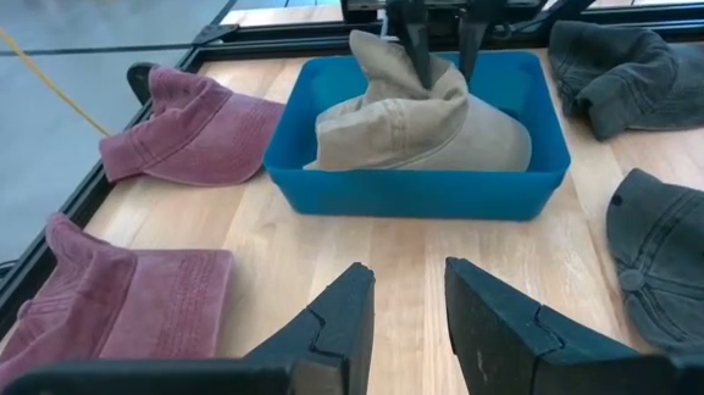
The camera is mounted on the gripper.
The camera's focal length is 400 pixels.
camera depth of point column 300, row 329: 7 centimeters
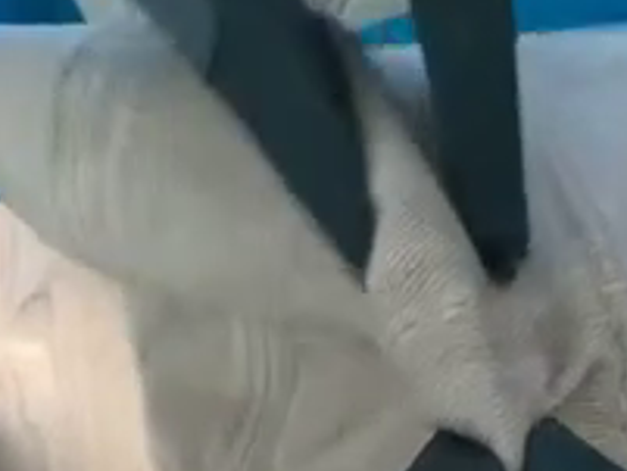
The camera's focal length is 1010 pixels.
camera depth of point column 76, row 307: 35 centimeters
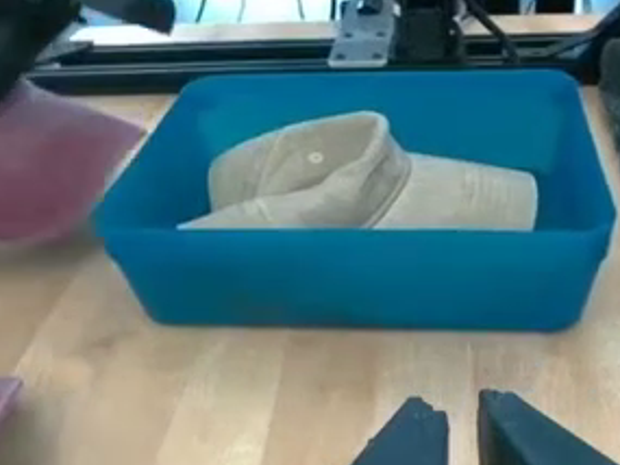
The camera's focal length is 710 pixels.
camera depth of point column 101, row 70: 66 centimeters
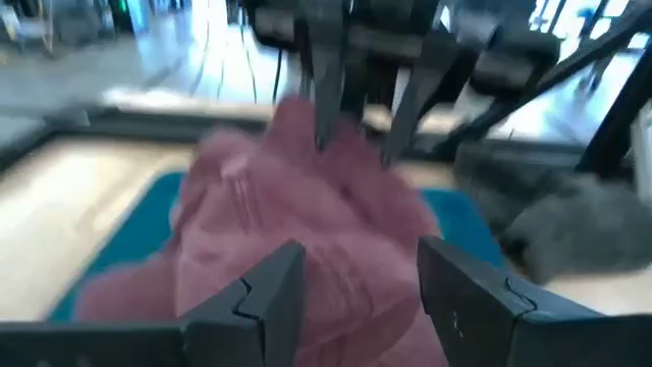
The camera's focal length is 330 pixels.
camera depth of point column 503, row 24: 17 centimeters
